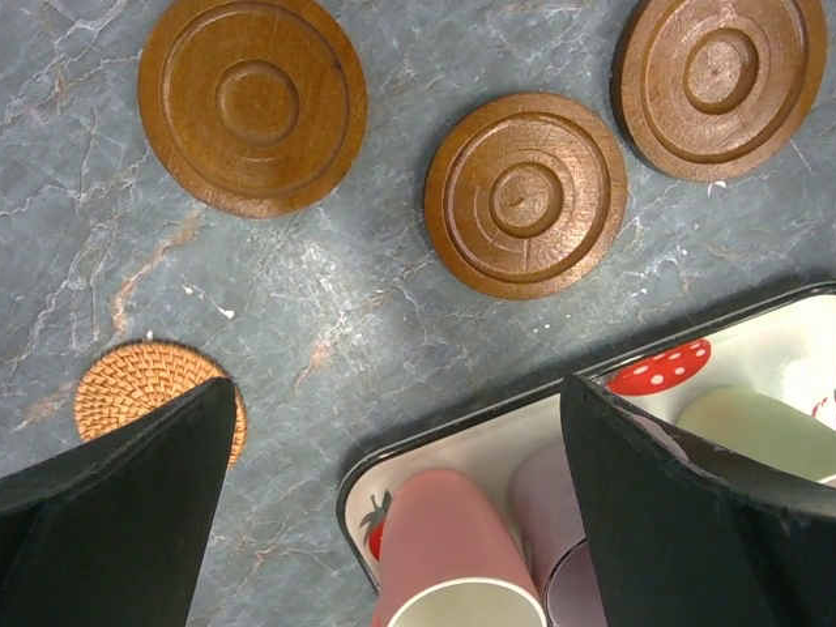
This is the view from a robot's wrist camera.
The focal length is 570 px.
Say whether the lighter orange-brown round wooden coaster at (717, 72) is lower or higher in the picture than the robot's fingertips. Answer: Higher
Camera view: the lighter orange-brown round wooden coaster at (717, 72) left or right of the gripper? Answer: Right
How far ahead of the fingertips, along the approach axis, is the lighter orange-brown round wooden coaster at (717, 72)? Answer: 7.8 inches
